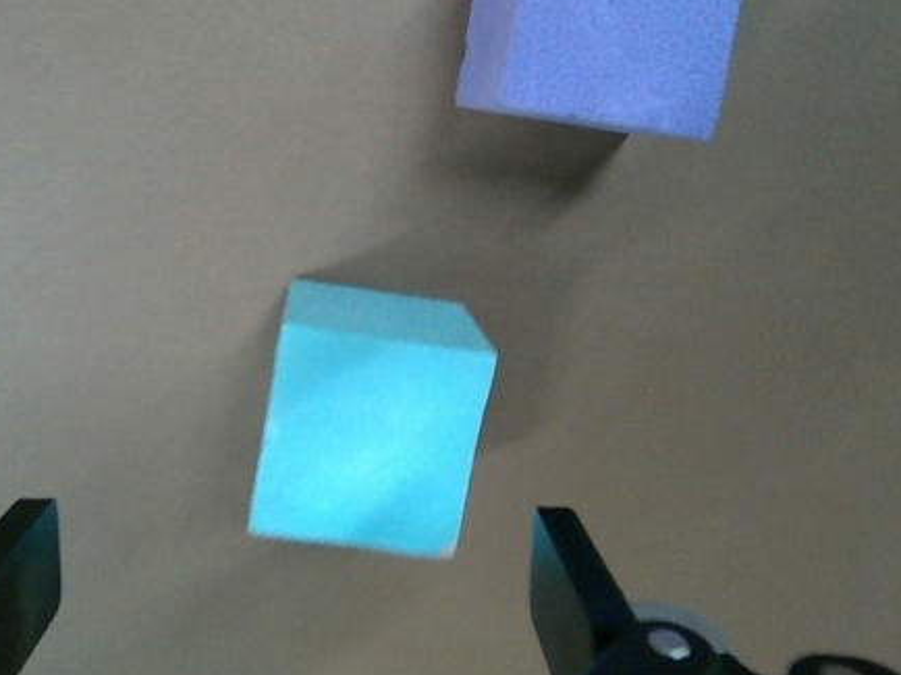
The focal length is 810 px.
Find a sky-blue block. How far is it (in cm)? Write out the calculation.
Position in the image: (385, 376)
Endpoints: (267, 404), (476, 438)
Apparent size = √((476 - 267)² + (438 - 404)²) = 212 px
Actual size ≈ 5.7 cm
Depth = focal length · actual size / apparent size = 810 · 5.7 / 212 = 21.8 cm
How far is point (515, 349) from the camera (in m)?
0.273
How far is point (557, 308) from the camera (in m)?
0.271
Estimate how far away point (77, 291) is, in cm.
26.7
